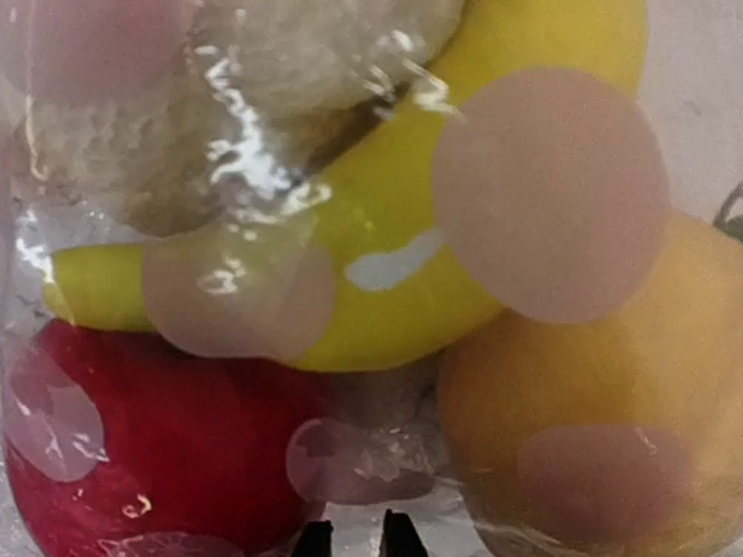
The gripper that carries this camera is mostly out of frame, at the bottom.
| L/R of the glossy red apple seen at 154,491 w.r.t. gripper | Left. |
